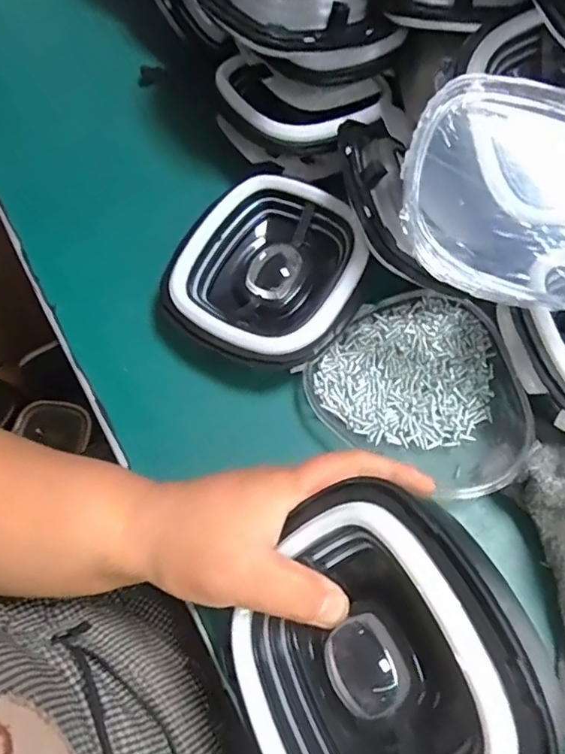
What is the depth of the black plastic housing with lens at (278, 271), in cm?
38.1
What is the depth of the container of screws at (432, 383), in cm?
37.1
